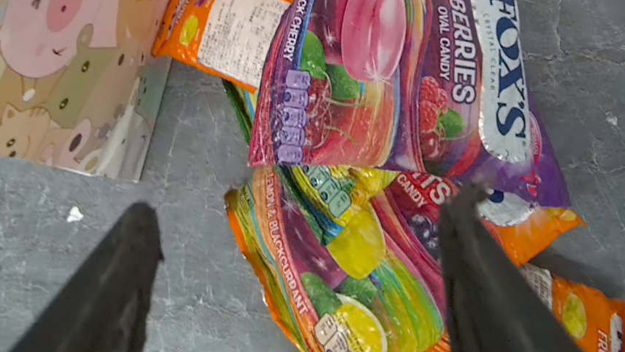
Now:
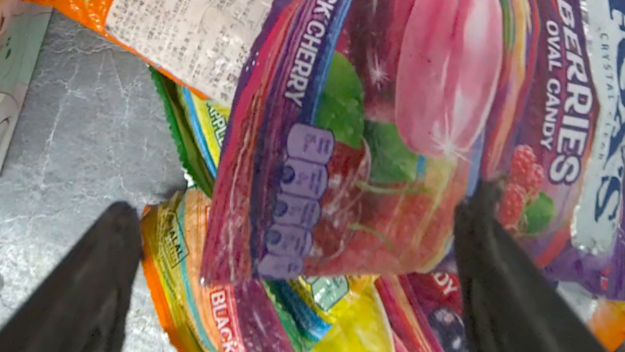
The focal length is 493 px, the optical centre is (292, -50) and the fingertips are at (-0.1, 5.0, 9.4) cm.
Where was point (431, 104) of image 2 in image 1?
[363, 53]
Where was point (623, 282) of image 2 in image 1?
[552, 191]
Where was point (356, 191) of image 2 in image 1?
[326, 104]
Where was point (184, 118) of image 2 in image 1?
[246, 115]
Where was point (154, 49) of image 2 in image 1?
[223, 64]
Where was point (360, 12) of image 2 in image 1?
[317, 8]
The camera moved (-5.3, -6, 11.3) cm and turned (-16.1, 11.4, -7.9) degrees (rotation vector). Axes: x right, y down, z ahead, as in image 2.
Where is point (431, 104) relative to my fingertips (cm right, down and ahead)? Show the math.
In image 1: (363, 53)
Lens distortion: small
Corrected for the turn = (363, 53) rotated by (16.1, -11.4, 7.9) degrees = (259, -85)
Parallax in y = -85 - 104 = -189 px
Pixels from centre = -85 - (-50) = -35 px
Depth = (focal length * move down - pixels from centre * move ahead) / parallax = (493 * (-6) - (-35) * 11.3) / (-189) = (-2958 - (-395.5)) / (-189) = -2562.5 / (-189) = 13.6 cm
Right of the camera ~ 3.8 cm
Down from the camera ~ 4.0 cm
Offset = (right, down, depth) - fingertips = (3.8, 4.0, 13.6) - (-0.1, 5.0, 9.4) = (3.9, -1.0, 4.2) cm
Between the fingers? no
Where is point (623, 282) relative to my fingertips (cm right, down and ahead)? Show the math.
In image 1: (552, 191)
Lens distortion: small
Corrected for the turn = (552, 191) rotated by (16.1, -11.4, 7.9) degrees = (399, 47)
Parallax in y = 47 - 282 = -235 px
Pixels from centre = 47 - (-50) = 97 px
Depth = (focal length * move down - pixels from centre * move ahead) / parallax = (493 * (-6) - 97 * 11.3) / (-235) = (-2958 - 1096.1) / (-235) = -4054.1 / (-235) = 17.3 cm
Right of the camera ~ 11.6 cm
Down from the camera ~ 10.9 cm
Offset = (right, down, depth) - fingertips = (11.6, 10.9, 17.3) - (-0.1, 5.0, 9.4) = (11.7, 5.9, 7.9) cm
Between the fingers? no
